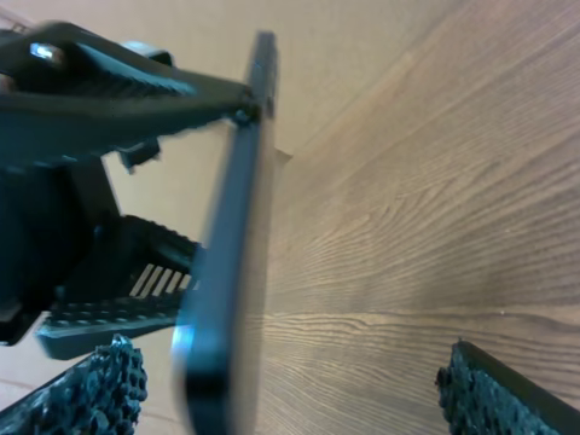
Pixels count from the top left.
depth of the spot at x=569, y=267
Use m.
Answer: ~0.229m
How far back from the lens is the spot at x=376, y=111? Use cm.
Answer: ~57.6cm
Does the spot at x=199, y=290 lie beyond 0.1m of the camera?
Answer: no
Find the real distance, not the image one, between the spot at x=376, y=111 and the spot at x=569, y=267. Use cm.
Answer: ~39.6cm
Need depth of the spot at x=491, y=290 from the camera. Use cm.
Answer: ~27.5cm
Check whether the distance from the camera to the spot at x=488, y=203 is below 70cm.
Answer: yes
